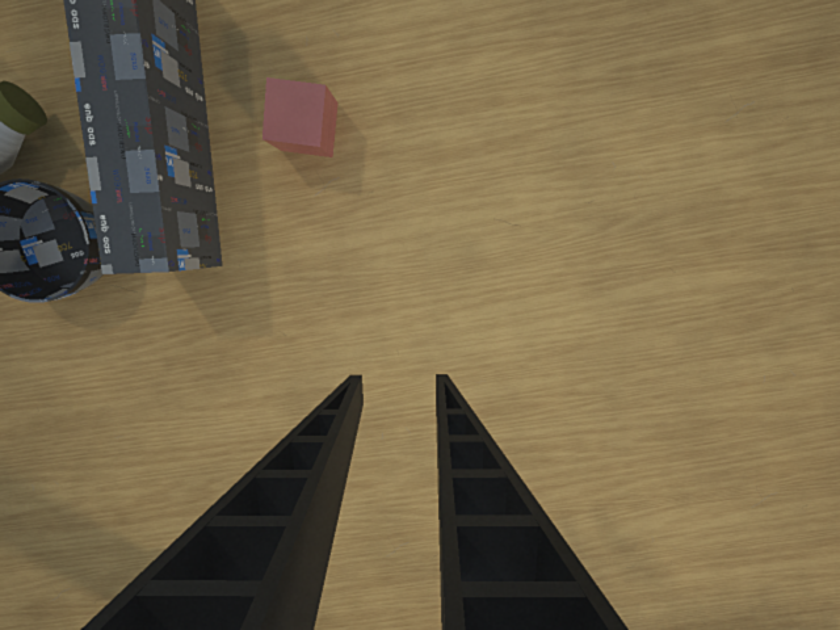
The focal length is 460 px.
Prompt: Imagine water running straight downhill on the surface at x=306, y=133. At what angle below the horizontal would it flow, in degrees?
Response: 0 deg.

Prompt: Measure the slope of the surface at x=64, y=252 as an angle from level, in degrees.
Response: 0 deg.

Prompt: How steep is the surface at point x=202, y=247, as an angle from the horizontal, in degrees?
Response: 90 deg.

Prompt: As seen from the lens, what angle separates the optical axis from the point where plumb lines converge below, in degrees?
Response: 9 deg.

